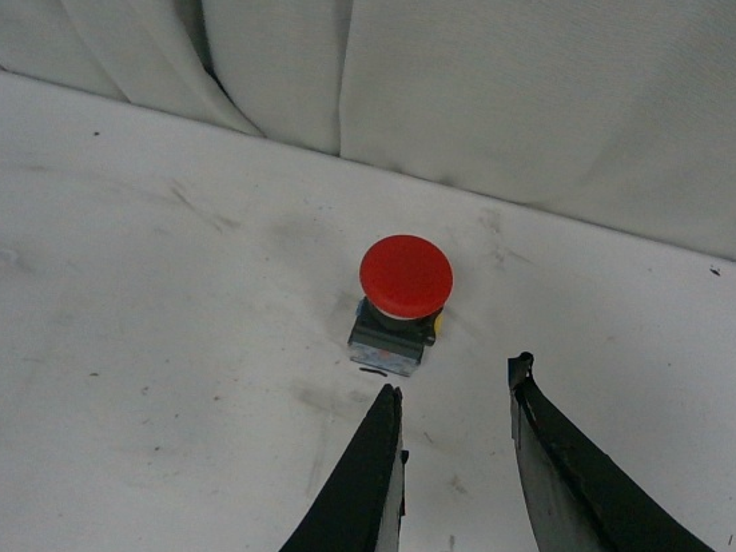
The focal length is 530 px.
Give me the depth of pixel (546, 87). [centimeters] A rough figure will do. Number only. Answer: 23
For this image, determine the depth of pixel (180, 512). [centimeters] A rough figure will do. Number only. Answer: 23
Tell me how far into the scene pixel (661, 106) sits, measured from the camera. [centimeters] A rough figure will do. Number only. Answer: 23
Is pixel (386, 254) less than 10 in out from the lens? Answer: yes
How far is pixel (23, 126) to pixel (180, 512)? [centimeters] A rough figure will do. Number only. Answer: 26
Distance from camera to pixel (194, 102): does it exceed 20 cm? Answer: yes
